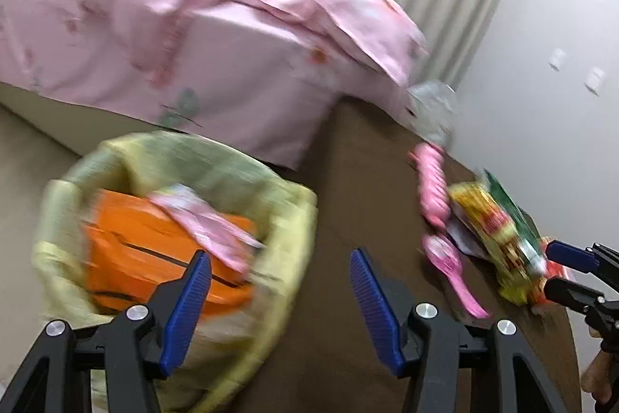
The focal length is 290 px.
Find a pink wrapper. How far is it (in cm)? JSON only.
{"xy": [211, 224], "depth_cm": 24.0}
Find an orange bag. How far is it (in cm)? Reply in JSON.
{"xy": [140, 243], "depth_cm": 19.6}
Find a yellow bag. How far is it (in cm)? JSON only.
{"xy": [282, 205], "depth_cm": 25.2}
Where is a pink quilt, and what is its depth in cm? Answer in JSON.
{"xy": [197, 14], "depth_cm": 44.1}
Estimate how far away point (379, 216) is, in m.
0.267
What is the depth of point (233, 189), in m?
0.276
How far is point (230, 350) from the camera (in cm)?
15.3
